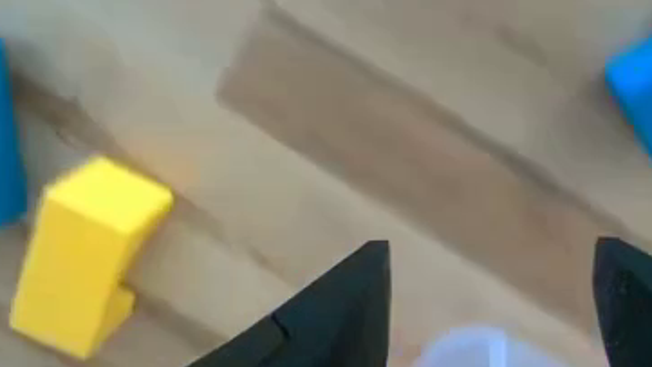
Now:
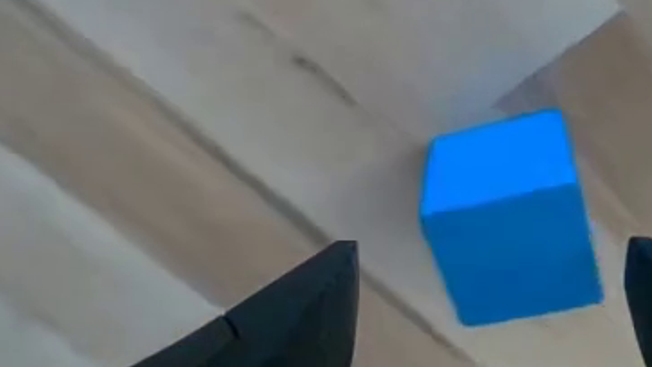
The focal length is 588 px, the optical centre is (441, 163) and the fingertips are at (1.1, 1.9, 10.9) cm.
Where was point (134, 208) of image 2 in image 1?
[397, 185]
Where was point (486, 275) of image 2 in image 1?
out of view
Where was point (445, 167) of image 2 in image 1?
[626, 74]
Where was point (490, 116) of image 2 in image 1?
[641, 37]
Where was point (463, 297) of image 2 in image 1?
out of view
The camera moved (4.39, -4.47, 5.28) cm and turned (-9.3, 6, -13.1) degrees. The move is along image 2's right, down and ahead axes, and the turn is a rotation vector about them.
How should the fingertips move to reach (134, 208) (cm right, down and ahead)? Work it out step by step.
In image 1: (397, 185)
Lens distortion: small
Without the rotation = (397, 185) rotated by (9.3, -6, 13.1) degrees = (341, 72)
Disparity in x = 341 - 134 = 207 px
Pixels from centre = 341 - 441 = -100 px
Depth = (focal length · move right - pixels from centre · move ahead) / disparity = (588 · 4.39 - (-100) · 5.28) / 207 = (2581.32 - (-528)) / 207 = 3109.32 / 207 = 15.0 cm
Right of the camera = (x - centre x) · depth / focal length = (134 - 441) · 15.0 / 588 = -7.8 cm
Down from the camera = (y - centre y) · depth / focal length = (208 - 163) · 15.0 / 588 = 1.1 cm
From the fingertips = (right, down, depth) - fingertips = (-7.8, 1.1, 15.0) - (1.1, 1.9, 10.9) = (-8.9, -0.8, 4.1) cm
Would the fingertips close on that exact spot? no
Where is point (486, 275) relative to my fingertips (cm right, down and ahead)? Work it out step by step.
In image 1: out of view, so can't triangulate
Estimated depth ≈ 11.3 cm
Right of the camera = (x - centre x) · depth / focal length = (486 - 441) · 11.3 / 588 = 0.9 cm
Down from the camera = (y - centre y) · depth / focal length = (275 - 163) · 11.3 / 588 = 2.2 cm
From the fingertips = (right, down, depth) - fingertips = (0.9, 2.2, 11.3) - (1.1, 1.9, 10.9) = (-0.2, 0.3, 0.4) cm
Would the fingertips close on that exact spot? yes
